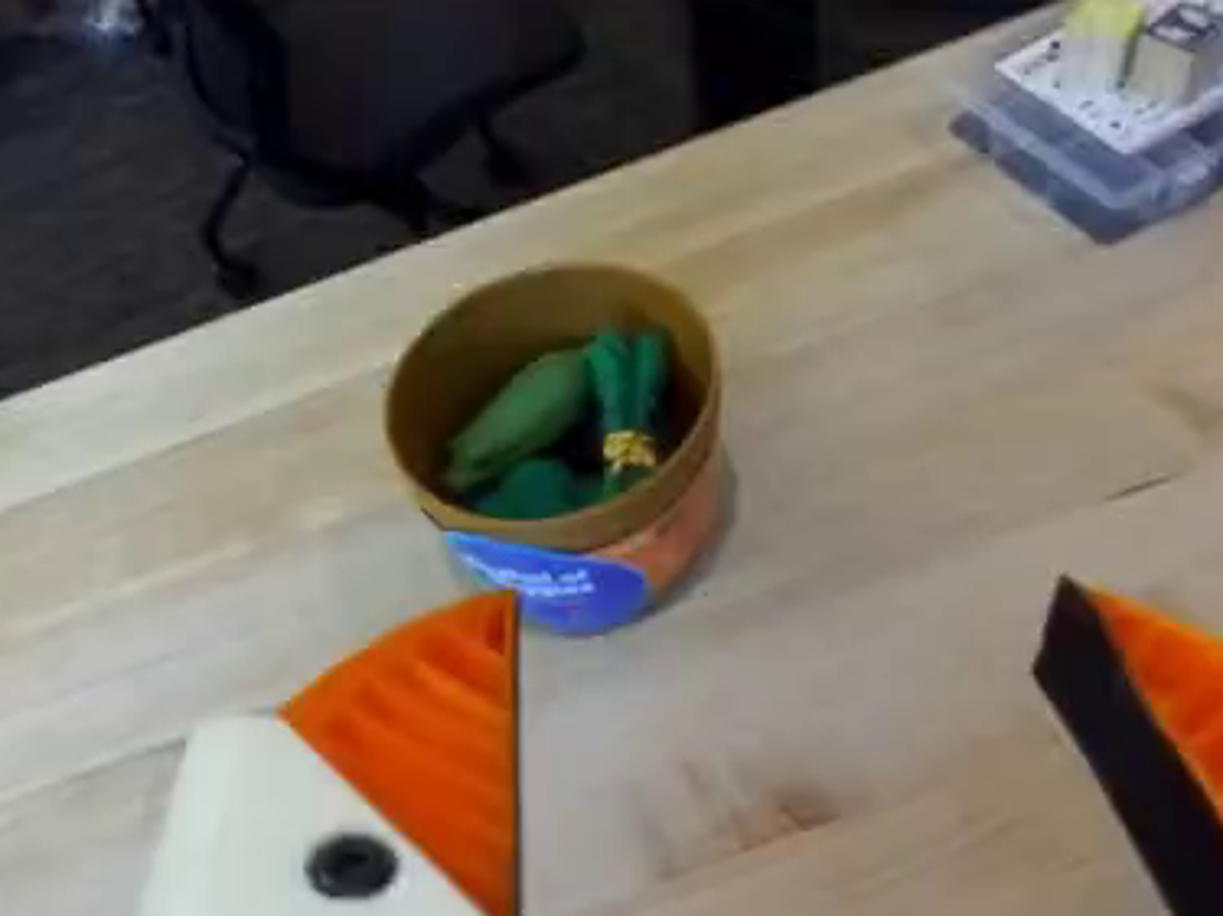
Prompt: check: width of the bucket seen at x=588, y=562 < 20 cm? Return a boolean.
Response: true

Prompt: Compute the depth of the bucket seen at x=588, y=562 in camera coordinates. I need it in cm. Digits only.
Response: 48.4

